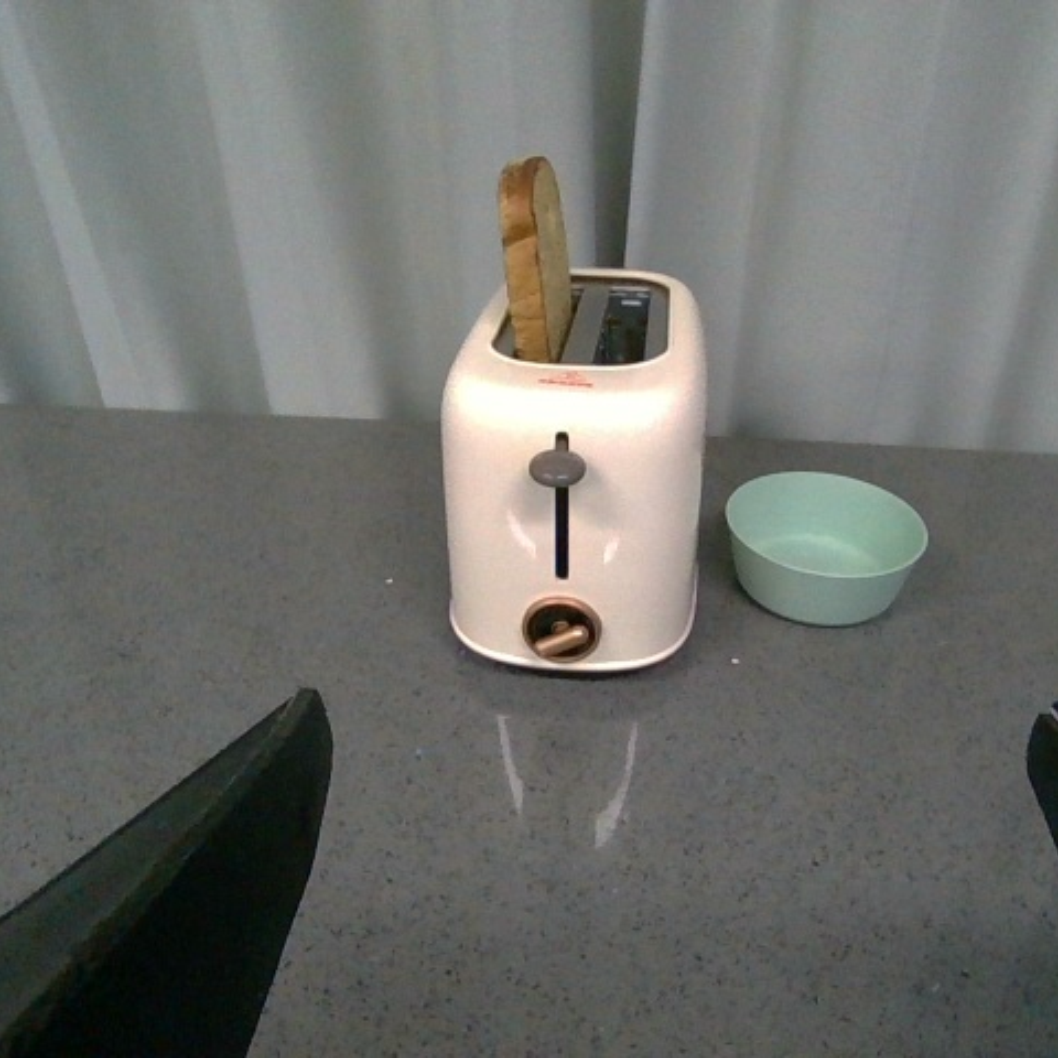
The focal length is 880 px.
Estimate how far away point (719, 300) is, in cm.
68.2
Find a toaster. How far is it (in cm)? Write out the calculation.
Position in the image: (574, 457)
Edges: (444, 470), (702, 470)
Apparent size = 702 − 444 = 258 px
True size ≈ 12.2 cm
Distance = focal length × true size ÷ apparent size = 880 × 12.2 ÷ 258 = 41.6 cm
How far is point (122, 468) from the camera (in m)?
0.68
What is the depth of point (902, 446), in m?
0.74
